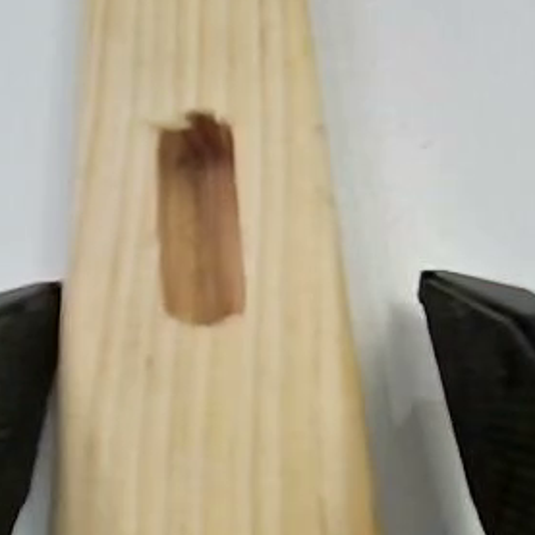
[INFO] depth to the mortise: 9.1 cm
[INFO] the mortise grasp width: 1.2 cm
